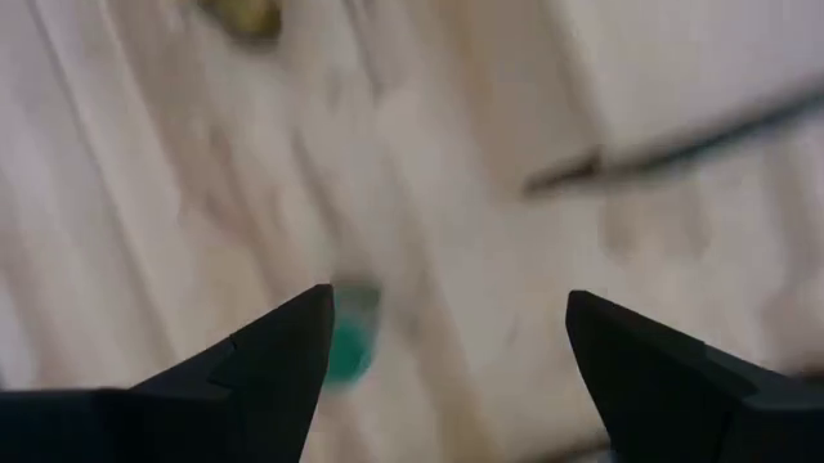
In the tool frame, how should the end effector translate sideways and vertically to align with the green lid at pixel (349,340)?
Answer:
left by 46 millimetres / down by 78 millimetres
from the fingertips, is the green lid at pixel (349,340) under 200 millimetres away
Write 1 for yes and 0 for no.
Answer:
1
